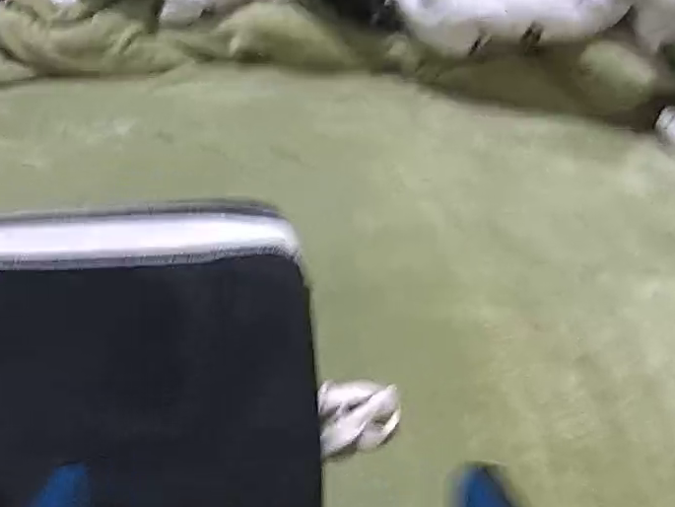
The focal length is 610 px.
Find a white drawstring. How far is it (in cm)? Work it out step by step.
Pixel: (357, 414)
Edge pixels: (357, 380), (362, 451)
Apparent size = sqrt((362 - 357)^2 + (451 - 380)^2) = 71 px
Real size ≈ 4.4 cm
Distance from the camera = focal length * real size / apparent size = 610 * 4.4 / 71 = 37.8 cm
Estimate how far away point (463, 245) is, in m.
0.494
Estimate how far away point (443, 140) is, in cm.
64.8
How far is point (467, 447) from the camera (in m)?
0.339
